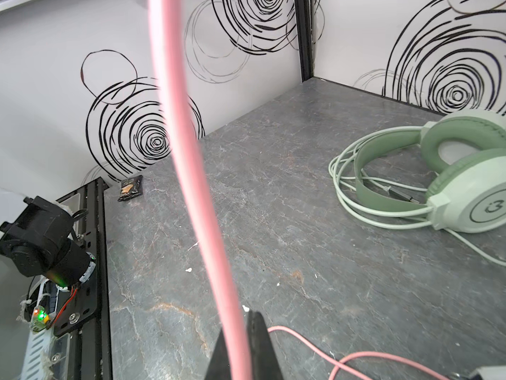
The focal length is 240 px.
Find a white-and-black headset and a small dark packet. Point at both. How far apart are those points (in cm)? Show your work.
White-and-black headset: at (484, 189), depth: about 25.7 cm
Small dark packet: at (132, 189), depth: about 57.3 cm
Gap across the image: about 52.5 cm
Depth gap = 57.3 - 25.7 = 31.6 cm
Straight-line distance = sqrt(gap across the image^2 + depth gap^2) = sqrt(52.5^2 + 31.6^2) = 61.3 cm
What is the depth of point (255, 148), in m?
0.577
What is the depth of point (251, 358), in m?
0.070
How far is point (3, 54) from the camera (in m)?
0.484
